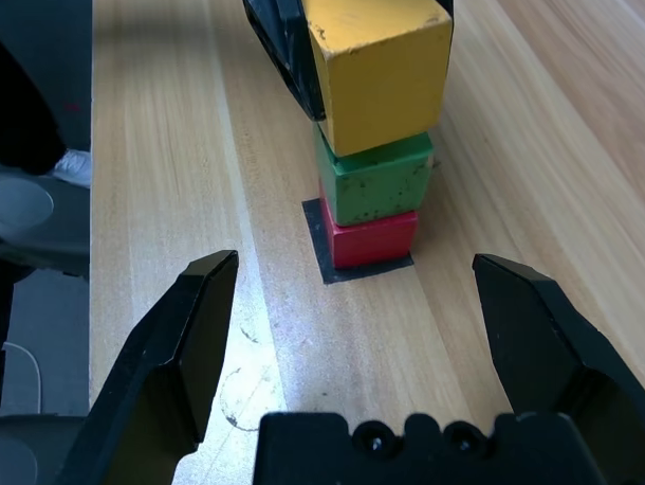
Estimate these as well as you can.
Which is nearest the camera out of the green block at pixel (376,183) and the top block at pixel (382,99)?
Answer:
top block
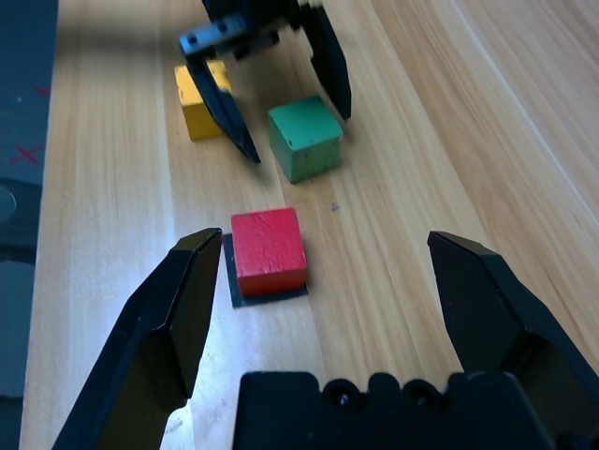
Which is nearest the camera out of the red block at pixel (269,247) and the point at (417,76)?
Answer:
red block at pixel (269,247)
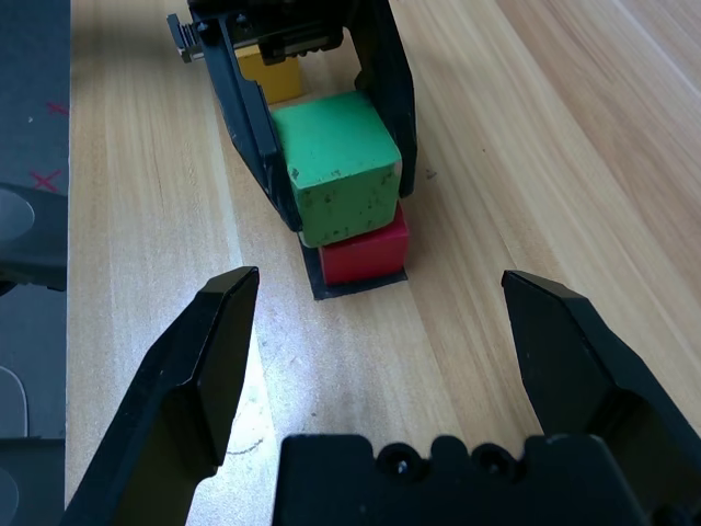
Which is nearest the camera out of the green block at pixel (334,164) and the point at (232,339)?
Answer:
point at (232,339)
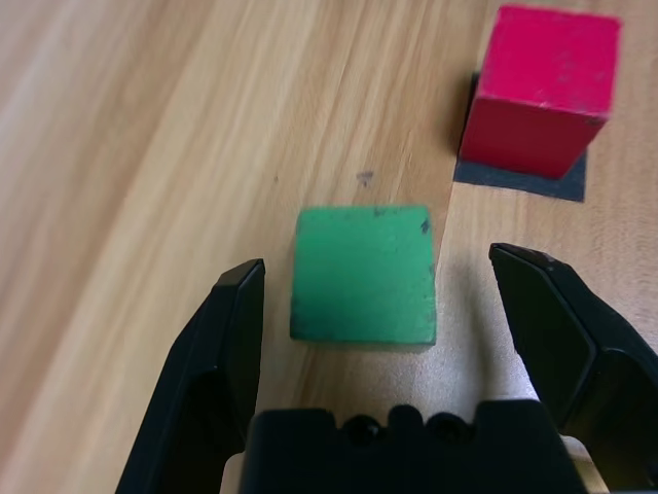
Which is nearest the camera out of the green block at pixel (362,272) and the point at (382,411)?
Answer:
green block at pixel (362,272)
